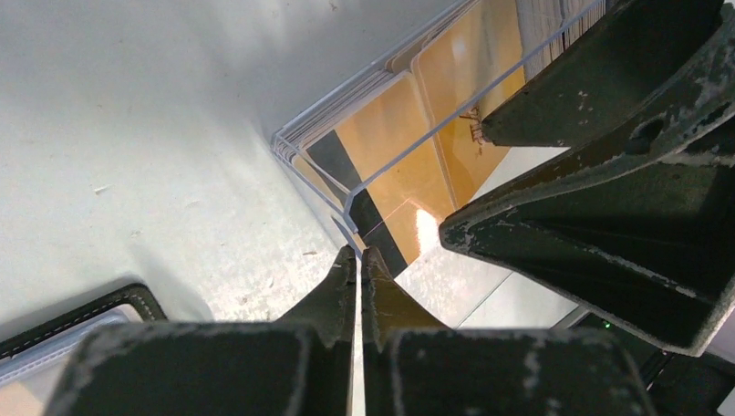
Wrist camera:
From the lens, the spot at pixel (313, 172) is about 14.0 centimeters away.
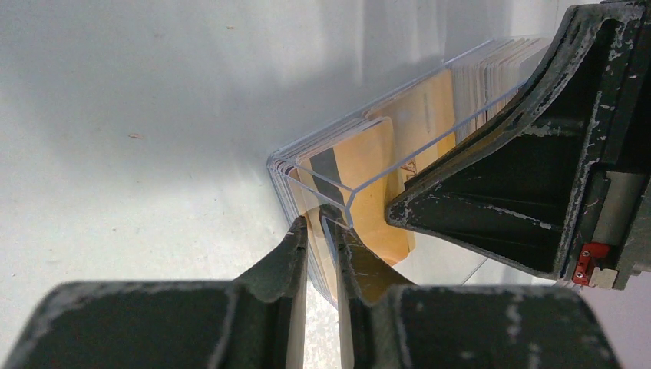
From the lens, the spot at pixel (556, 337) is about 3.1 centimeters away.
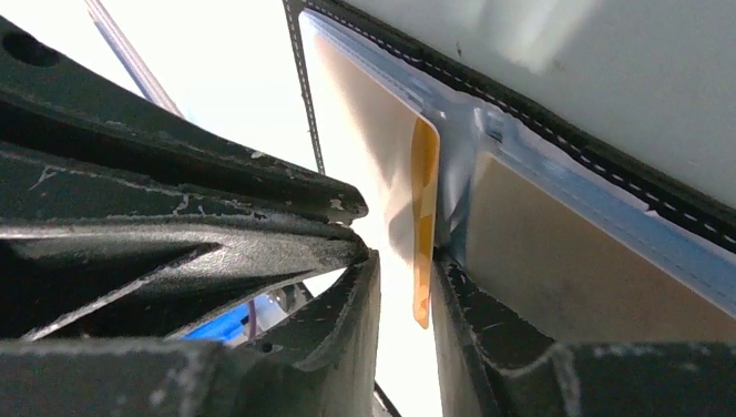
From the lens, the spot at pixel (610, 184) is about 7.8 centimeters away.
